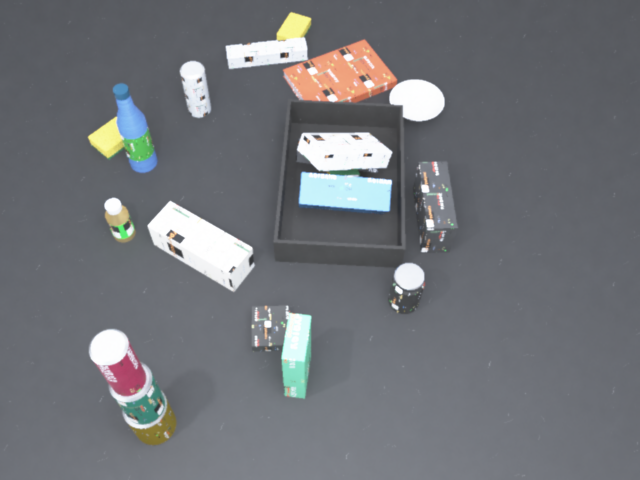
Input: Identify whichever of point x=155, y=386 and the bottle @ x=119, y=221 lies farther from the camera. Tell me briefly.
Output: The bottle @ x=119, y=221.
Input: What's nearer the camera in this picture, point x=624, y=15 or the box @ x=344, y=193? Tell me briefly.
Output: That's the box @ x=344, y=193.
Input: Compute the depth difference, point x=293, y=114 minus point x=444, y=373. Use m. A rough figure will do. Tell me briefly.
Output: Around 0.3 m deeper.
